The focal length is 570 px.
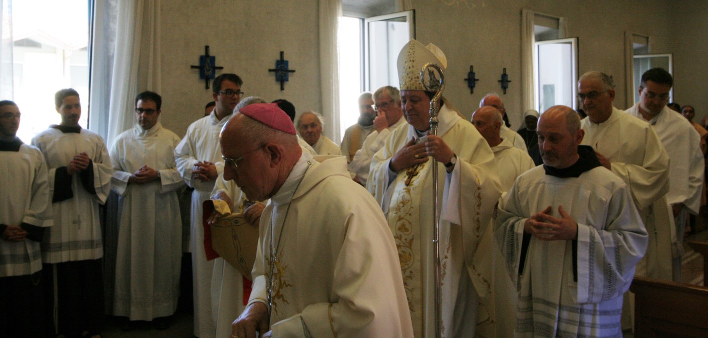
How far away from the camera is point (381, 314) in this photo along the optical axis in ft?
5.78

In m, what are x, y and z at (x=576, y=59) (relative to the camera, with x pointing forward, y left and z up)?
(11.16, -4.34, 2.13)

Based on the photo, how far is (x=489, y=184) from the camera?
142 inches

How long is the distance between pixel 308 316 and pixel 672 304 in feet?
7.22

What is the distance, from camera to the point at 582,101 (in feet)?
14.4

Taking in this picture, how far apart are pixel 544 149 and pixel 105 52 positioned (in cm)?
501

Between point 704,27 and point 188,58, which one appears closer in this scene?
point 188,58

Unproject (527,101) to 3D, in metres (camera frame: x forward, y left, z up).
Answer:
(11.39, -3.45, 1.34)

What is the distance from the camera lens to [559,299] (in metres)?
2.98

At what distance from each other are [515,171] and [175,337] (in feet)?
10.9

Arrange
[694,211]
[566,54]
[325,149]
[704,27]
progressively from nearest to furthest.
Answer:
[694,211]
[325,149]
[566,54]
[704,27]

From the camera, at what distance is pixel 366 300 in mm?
1751

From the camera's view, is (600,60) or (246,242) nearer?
(246,242)

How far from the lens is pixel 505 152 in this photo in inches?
183

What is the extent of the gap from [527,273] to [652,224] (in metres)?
2.08

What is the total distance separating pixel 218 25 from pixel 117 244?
2880 millimetres

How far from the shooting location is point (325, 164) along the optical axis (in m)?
2.10

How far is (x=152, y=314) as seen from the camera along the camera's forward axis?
5.40 meters

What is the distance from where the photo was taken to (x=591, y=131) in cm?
454

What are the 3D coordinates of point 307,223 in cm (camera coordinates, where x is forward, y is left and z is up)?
(200, 16, -19)

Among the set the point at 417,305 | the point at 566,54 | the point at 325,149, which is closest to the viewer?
the point at 417,305

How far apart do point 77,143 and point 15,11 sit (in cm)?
190

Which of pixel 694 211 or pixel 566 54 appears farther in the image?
pixel 566 54
